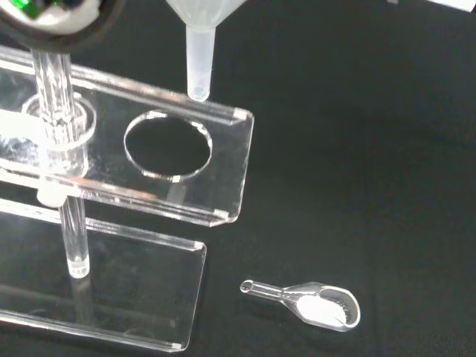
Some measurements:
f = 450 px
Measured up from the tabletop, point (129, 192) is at 7 inches.
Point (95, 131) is 7 inches above the tabletop.
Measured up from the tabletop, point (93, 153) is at 7 inches.
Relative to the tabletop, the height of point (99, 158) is 7 inches.
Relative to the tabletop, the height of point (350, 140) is 0 inches.
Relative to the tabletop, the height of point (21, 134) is 7 inches.
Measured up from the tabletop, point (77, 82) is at 8 inches.
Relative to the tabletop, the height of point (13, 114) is 7 inches.
